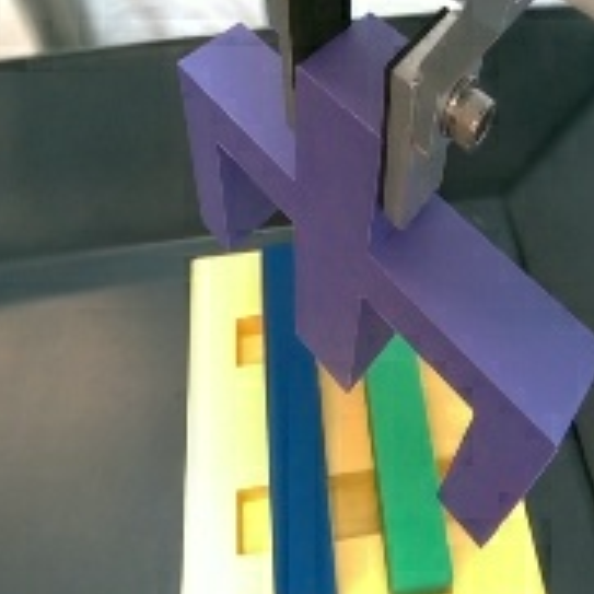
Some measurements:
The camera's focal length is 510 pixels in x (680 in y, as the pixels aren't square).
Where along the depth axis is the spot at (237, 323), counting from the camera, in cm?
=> It's roughly 41.9 centimeters from the lens.
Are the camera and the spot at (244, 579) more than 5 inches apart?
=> Yes.
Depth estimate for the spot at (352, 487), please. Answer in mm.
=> 379 millimeters, roughly.
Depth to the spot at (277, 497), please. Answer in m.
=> Approximately 0.331 meters.
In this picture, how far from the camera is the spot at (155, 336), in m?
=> Around 0.475 meters.
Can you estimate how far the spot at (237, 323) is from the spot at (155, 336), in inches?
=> I'd say 3.9 inches.
